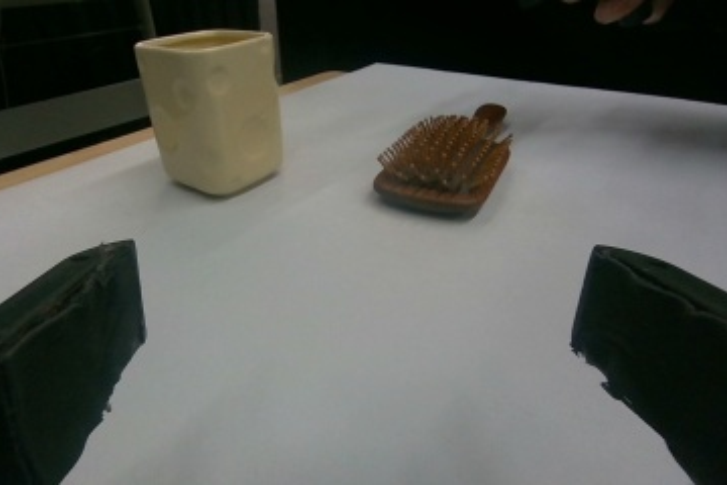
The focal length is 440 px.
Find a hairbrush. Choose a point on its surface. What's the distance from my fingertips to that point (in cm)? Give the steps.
Where the fingertips would meet: pixel (356, 250), depth ≈ 11.2 cm
Hairbrush: pixel (443, 162), depth ≈ 31.5 cm
Ahead = object depth − fingertip depth = 31.5 − 11.2 = 20.3 cm
Right of the fingertips ≈ 8.1 cm
Down from the fingertips ≈ -6.0 cm
Distance = √(ahead² + right² + down²) = √(20.3² + 8.1² + (-6.0)²) = 22.7 cm
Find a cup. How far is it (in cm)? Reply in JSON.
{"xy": [204, 67], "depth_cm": 28.7}
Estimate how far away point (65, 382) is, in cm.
6.5
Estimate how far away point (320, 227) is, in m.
0.305
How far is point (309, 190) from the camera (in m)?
0.351
